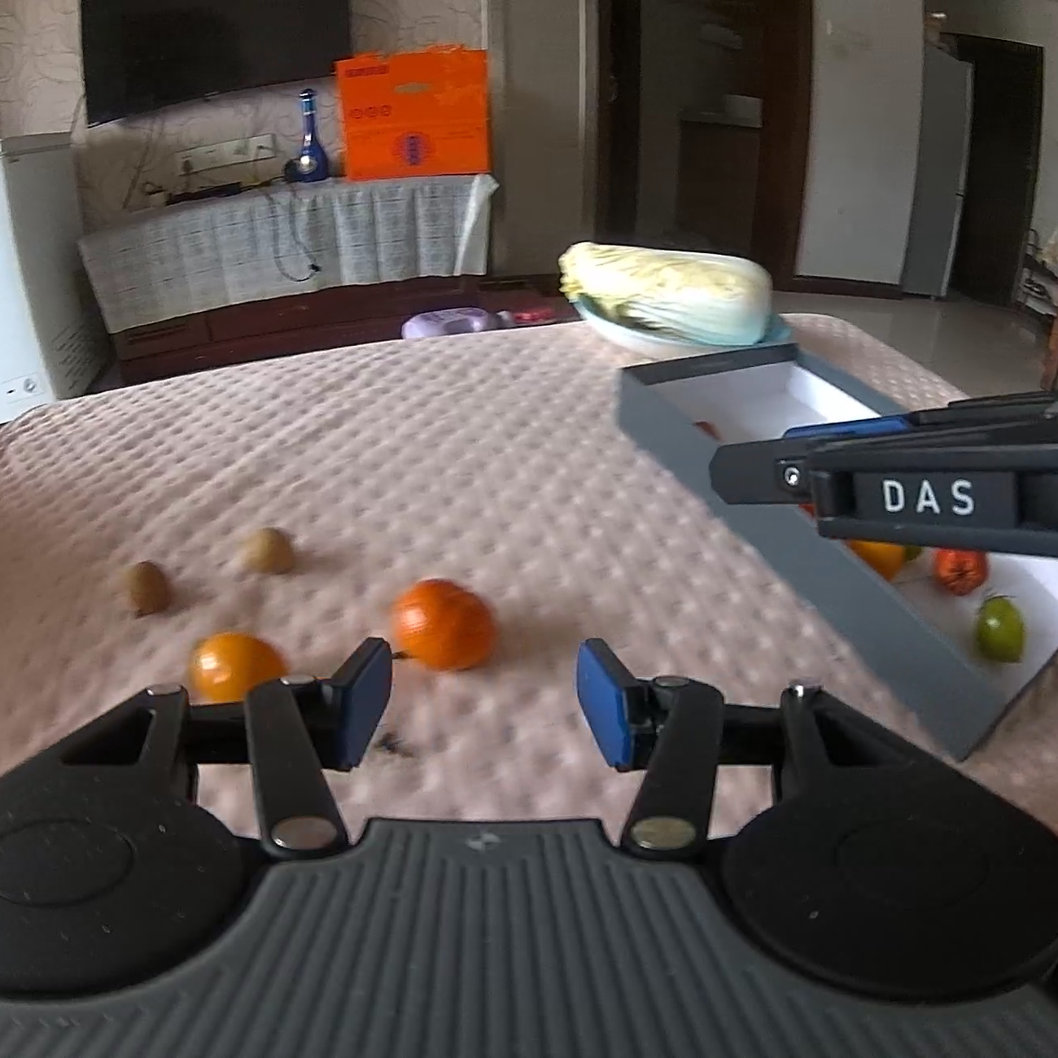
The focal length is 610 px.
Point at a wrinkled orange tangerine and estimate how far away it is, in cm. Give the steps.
Pixel: (444, 623)
Edge pixels: (391, 625), (496, 625)
Apparent span = 496 - 391 = 105 px
Actual span ≈ 4.2 cm
Distance from the camera = focal length × actual span / apparent span = 610 × 4.2 / 105 = 24.4 cm
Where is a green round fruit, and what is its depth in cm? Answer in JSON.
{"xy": [1000, 631], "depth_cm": 20.5}
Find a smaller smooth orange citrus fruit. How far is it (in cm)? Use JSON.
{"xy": [235, 668], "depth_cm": 21.0}
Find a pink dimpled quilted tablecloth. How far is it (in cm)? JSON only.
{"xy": [487, 456], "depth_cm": 37.5}
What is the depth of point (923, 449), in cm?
9.0
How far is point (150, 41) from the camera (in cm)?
128.9
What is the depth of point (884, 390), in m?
0.467
